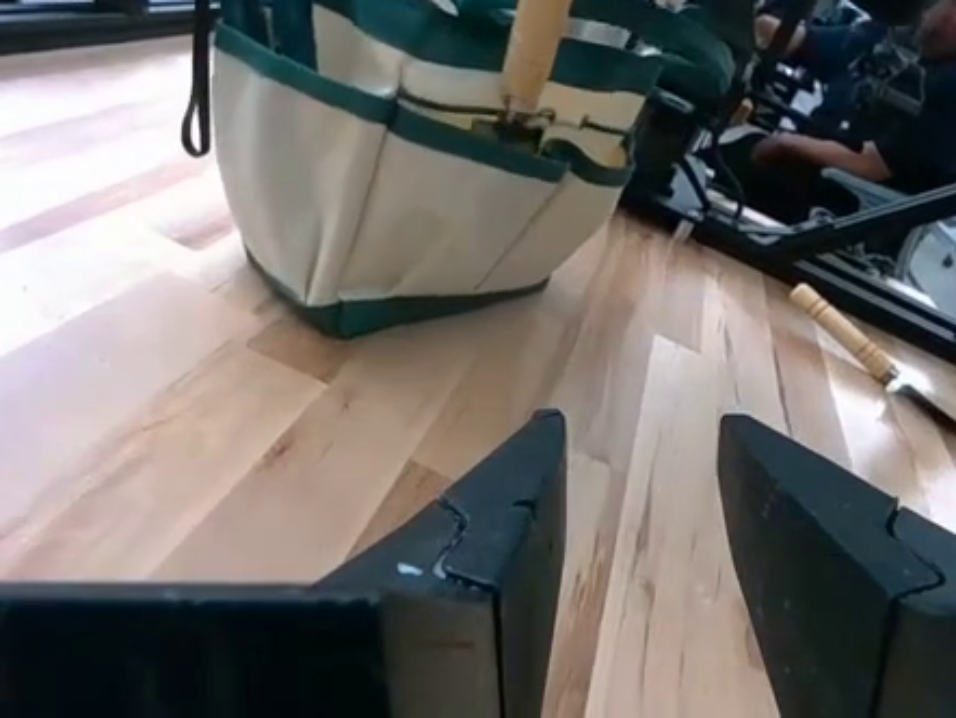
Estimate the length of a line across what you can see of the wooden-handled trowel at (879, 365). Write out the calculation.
True size ≈ 16.2 cm
Opposite edges: (794, 289), (955, 433)
Size in the image = √((955 − 794)² + (433 − 289)²) = 216 px
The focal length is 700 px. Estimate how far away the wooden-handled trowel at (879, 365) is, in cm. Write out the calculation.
Distance from the camera = focal length × true size ÷ size in the image = 700 × 16.2 ÷ 216 = 52.5 cm
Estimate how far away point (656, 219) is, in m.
0.625
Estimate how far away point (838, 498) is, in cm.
7.5
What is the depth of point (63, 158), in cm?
33.9
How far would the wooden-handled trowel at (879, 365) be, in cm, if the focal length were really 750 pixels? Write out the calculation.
Distance from the camera = focal length × true size ÷ size in the image = 750 × 16.2 ÷ 216 = 56.2 cm
